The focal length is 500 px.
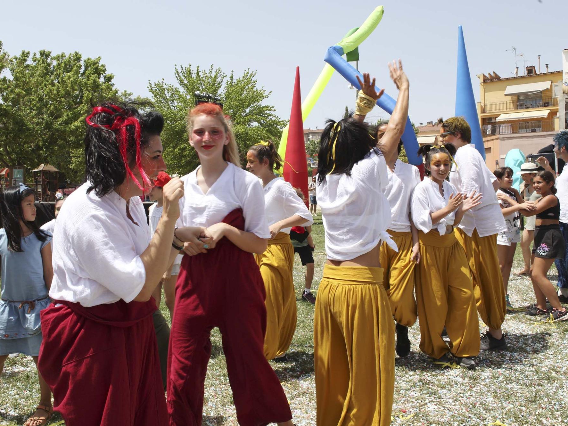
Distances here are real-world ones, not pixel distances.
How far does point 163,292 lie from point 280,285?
4.45 m

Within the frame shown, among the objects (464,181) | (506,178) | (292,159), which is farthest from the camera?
(292,159)

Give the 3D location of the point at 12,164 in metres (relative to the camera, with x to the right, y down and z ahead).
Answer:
(-13.68, -2.44, 25.20)

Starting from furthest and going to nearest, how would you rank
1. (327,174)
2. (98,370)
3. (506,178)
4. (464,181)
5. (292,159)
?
(292,159) > (506,178) > (464,181) > (327,174) > (98,370)

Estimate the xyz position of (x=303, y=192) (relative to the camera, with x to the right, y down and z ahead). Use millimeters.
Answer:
(373, -388, 9522)

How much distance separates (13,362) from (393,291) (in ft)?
12.3

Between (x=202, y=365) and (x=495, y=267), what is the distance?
3375mm

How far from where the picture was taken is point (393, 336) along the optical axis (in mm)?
2960

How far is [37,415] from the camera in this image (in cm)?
360

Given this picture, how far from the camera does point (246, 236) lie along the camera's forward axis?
2.88 m

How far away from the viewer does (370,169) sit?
9.83ft

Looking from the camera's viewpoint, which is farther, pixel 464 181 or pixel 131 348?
pixel 464 181

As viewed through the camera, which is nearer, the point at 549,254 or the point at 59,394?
the point at 59,394

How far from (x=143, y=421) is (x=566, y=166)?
645 cm

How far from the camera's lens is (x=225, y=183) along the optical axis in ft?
9.74

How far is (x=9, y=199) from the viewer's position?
375 cm

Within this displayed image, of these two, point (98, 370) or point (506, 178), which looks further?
point (506, 178)

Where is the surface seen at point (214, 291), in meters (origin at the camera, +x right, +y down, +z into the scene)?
(-0.40, 0.46, 2.89)

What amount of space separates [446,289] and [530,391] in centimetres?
107

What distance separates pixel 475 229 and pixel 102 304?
4.21 m

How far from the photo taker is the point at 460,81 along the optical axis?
7.96 metres

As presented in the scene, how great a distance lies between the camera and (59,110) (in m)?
27.0

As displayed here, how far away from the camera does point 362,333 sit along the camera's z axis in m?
2.95
